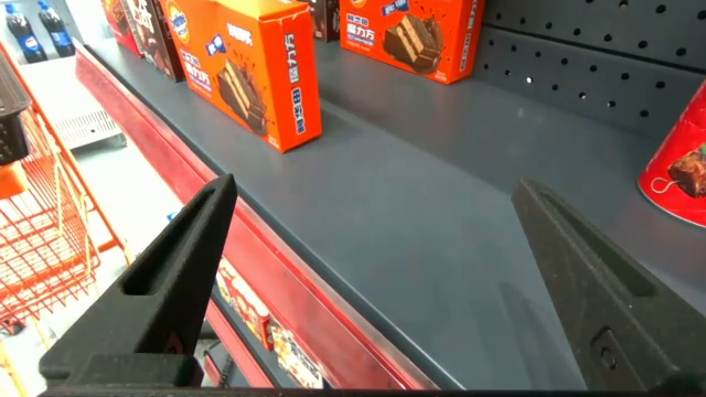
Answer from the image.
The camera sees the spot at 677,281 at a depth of 17.9 cm.
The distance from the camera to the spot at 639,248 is 19.4 cm.
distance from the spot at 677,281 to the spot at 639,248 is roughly 2.2 cm
